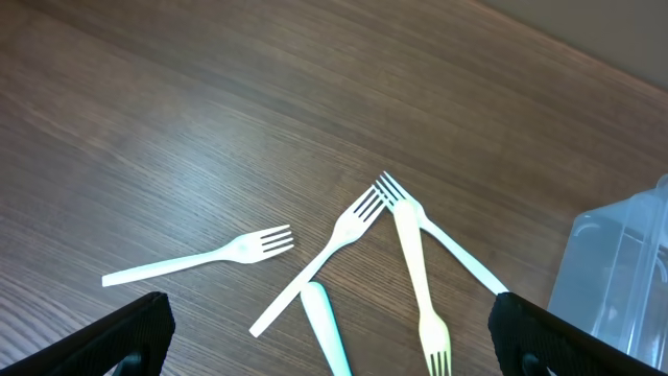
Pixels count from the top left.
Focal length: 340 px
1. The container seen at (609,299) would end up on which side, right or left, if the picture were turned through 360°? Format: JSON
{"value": "right"}
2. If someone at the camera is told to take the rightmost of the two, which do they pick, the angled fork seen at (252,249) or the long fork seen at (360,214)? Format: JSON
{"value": "the long fork"}
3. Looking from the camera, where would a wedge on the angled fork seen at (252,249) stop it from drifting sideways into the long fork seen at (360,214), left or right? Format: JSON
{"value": "right"}
